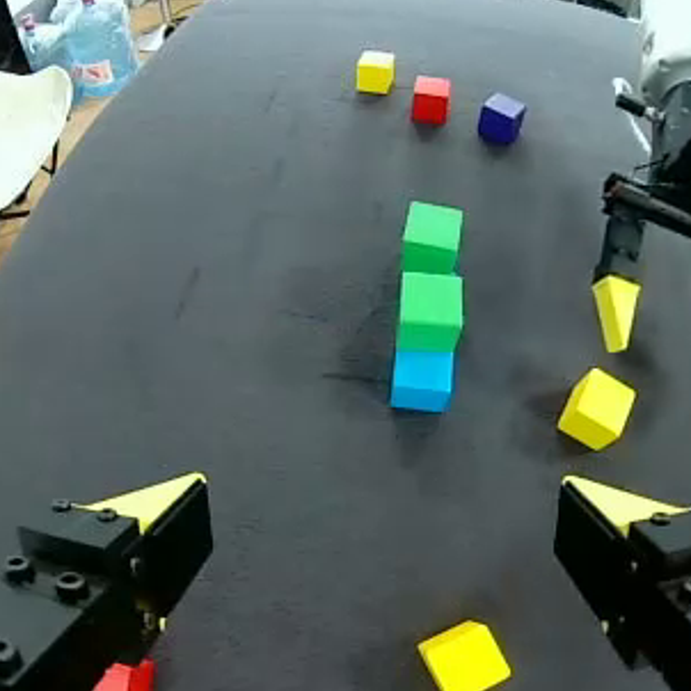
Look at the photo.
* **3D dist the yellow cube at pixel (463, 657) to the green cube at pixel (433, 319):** 6.4 inches
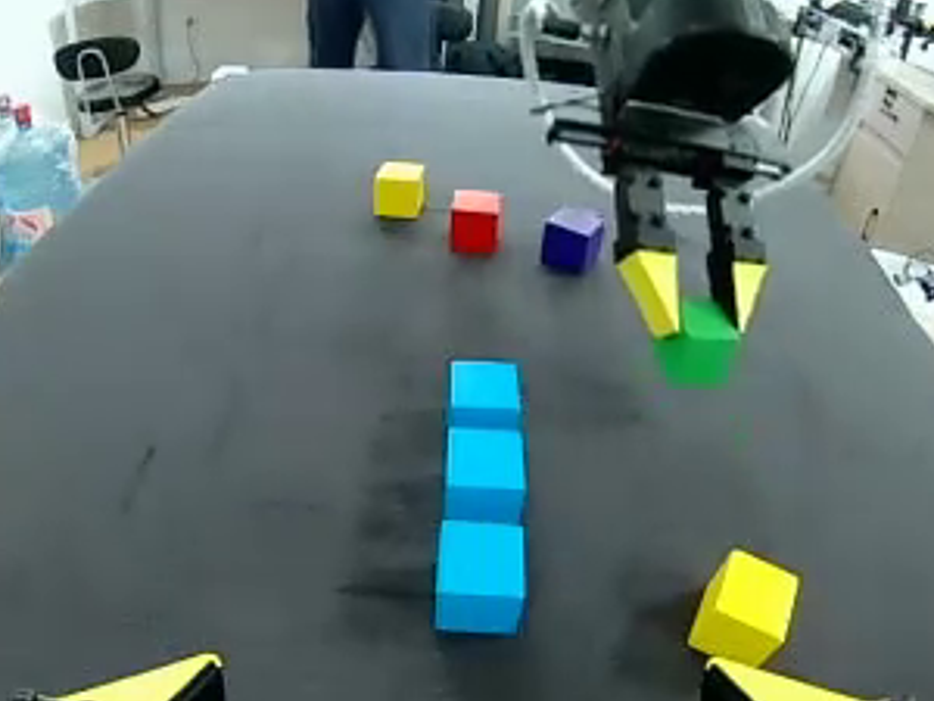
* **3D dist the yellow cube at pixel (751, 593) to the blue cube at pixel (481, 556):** 4.0 inches
